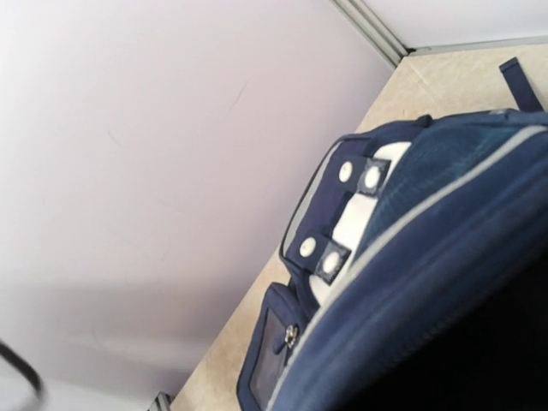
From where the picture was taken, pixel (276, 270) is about 65.2 cm away.
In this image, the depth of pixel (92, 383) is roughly 65.7 cm.
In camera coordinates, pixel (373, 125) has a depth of 67.0 cm.
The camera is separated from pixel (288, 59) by 69.3 cm.
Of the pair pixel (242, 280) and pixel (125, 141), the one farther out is pixel (242, 280).
